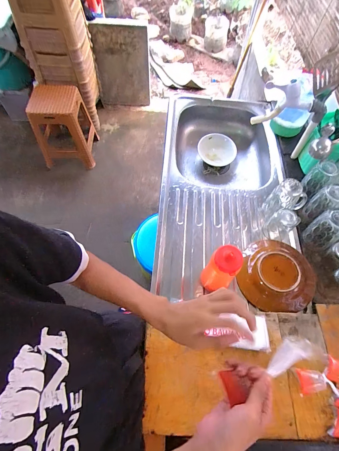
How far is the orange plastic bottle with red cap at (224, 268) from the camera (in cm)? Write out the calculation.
Edges: (236, 246), (207, 291)
Physical size ≈ 12.8 cm
Size in pixels = √((236 - 207)² + (291 - 246)²) = 54 px
Focal length ≈ 250 px
Depth = focal length × physical size / size in pixels = 250 × 12.8 / 54 = 59.3 cm
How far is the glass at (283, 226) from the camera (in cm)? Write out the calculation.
Edges: (266, 237), (294, 211)
Physical size ≈ 11.5 cm
Size in pixels = √((294 - 266)² + (237 - 211)²) = 38 px
Depth = focal length × physical size / size in pixels = 250 × 11.5 / 38 = 75.7 cm
